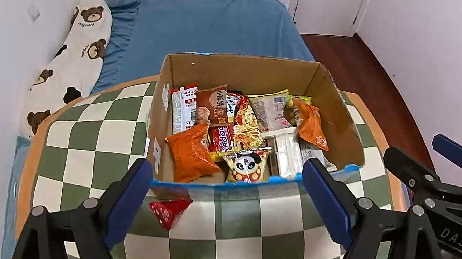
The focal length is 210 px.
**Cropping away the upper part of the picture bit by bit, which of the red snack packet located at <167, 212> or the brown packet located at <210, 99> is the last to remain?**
the red snack packet

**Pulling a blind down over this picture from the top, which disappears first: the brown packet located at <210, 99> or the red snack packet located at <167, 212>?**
the brown packet

